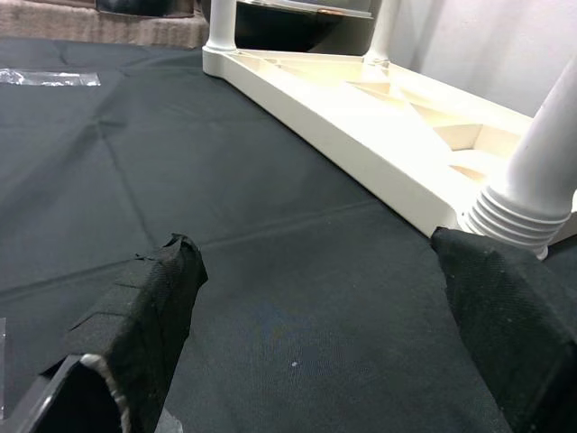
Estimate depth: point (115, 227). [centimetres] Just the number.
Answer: 22.6
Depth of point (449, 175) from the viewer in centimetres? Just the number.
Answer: 30.1
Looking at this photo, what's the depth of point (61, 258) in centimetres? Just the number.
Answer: 19.8
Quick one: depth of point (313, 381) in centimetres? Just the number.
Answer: 16.3
